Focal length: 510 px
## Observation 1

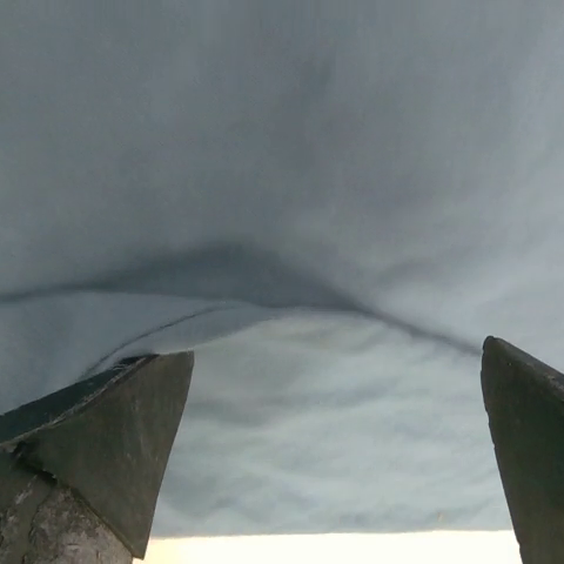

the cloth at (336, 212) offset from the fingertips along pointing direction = 3.4cm
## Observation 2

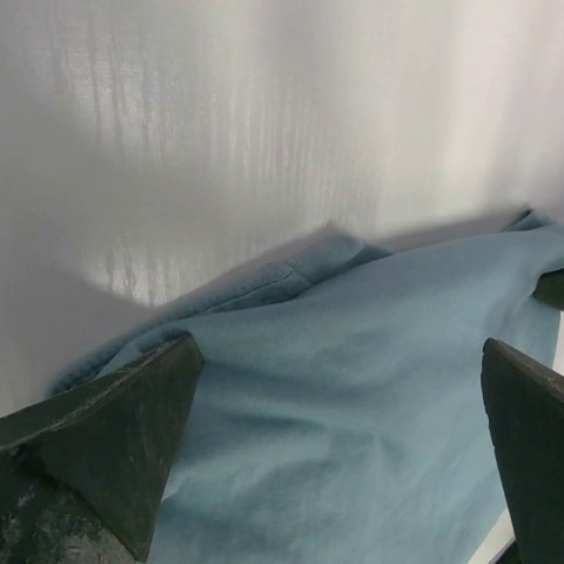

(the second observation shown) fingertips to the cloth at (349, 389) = 5.3cm
